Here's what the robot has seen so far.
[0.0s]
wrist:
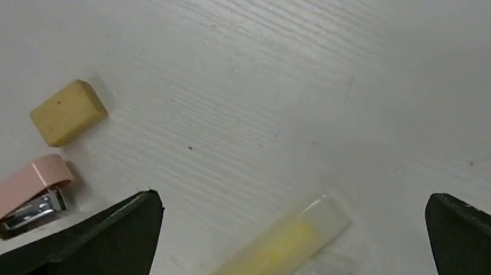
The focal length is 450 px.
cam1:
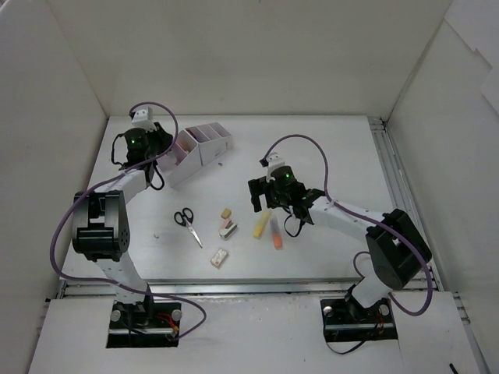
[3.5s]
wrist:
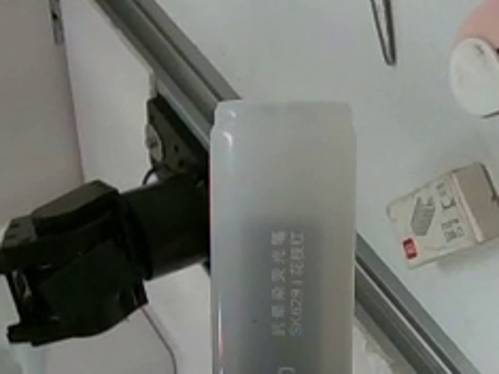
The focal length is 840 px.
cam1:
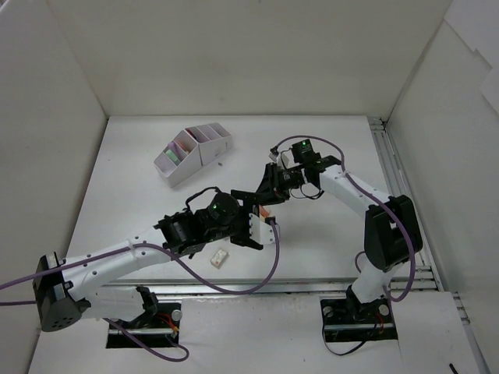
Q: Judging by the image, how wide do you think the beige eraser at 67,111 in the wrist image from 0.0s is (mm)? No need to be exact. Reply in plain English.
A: Roughly 24 mm.
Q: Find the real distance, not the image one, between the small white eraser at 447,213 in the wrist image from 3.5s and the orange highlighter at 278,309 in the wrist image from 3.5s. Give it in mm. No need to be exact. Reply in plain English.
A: Estimated: 209 mm.
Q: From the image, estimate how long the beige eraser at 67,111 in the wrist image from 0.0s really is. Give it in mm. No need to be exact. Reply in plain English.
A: close to 35 mm
